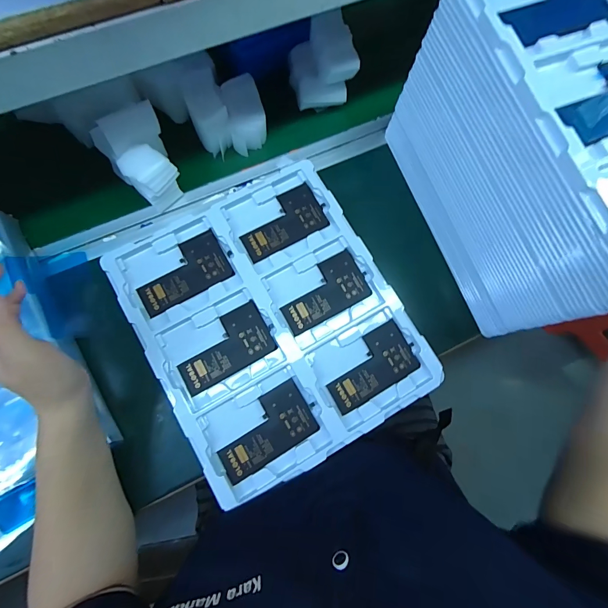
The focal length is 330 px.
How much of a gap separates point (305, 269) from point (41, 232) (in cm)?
35.4

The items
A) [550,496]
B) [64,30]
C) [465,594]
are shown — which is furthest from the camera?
[550,496]

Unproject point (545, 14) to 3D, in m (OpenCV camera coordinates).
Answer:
(0.212, -0.254, 0.294)

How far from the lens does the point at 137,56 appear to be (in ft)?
1.001

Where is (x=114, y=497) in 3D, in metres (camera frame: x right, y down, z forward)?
(-0.188, 0.193, 0.333)

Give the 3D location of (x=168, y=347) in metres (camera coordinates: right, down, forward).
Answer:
(-0.153, 0.050, 0.378)

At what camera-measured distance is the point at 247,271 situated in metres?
0.396

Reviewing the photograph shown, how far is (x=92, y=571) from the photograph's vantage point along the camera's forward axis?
31.3cm

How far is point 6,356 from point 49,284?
0.563 feet

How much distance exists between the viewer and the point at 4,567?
1.166 ft

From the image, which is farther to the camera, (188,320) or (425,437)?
(425,437)

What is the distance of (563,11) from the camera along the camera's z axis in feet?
0.972

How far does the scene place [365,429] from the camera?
14.56 inches

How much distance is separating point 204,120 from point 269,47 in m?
0.135

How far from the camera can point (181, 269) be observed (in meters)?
0.395

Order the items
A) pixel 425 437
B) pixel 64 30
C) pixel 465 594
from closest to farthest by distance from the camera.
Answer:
1. pixel 465 594
2. pixel 64 30
3. pixel 425 437

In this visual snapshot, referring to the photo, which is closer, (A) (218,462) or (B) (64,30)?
(B) (64,30)

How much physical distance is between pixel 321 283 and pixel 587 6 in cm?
35.2

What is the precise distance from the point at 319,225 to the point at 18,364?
323 mm

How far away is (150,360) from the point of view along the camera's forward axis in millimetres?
366

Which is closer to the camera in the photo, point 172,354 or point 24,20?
point 24,20

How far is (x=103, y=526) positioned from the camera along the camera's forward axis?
32.1 cm

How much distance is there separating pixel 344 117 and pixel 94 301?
45.1cm
